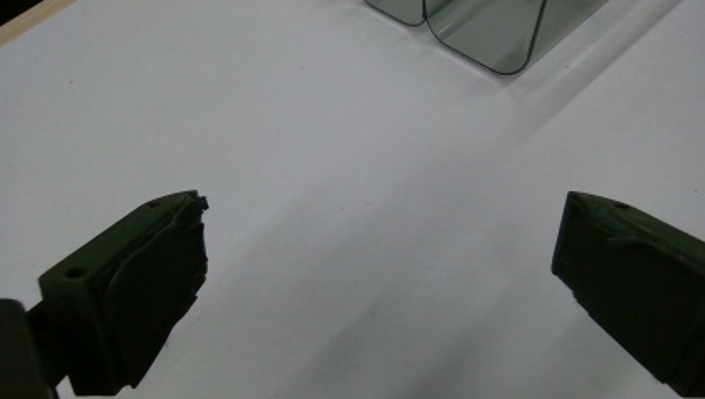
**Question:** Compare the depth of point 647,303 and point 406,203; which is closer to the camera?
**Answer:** Point 647,303.

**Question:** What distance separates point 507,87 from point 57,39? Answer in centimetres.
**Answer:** 32.8 centimetres.

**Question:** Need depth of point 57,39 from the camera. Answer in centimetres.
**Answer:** 27.7 centimetres.

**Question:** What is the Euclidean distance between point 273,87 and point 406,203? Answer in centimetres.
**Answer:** 10.6 centimetres.

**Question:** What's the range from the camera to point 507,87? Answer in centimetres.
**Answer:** 17.0 centimetres.

